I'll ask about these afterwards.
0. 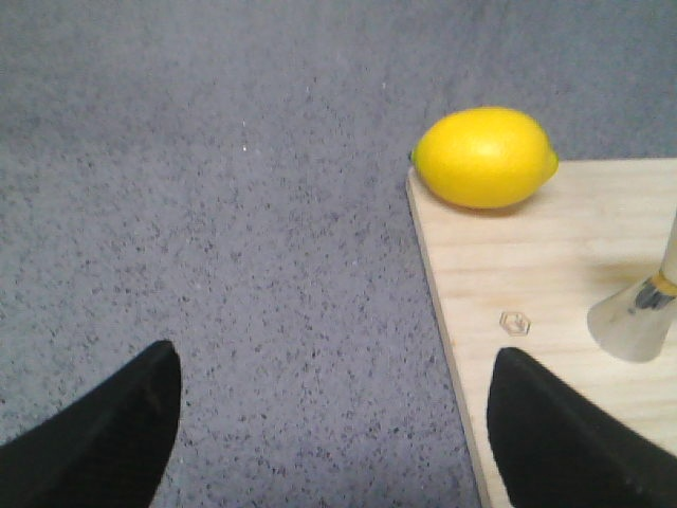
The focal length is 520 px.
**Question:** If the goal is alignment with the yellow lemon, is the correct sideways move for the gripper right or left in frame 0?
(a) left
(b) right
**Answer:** (b) right

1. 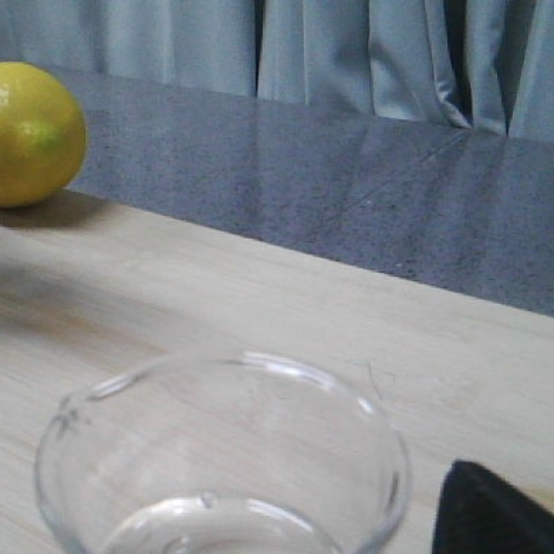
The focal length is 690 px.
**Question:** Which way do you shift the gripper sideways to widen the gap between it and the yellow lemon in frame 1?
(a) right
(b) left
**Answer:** (a) right

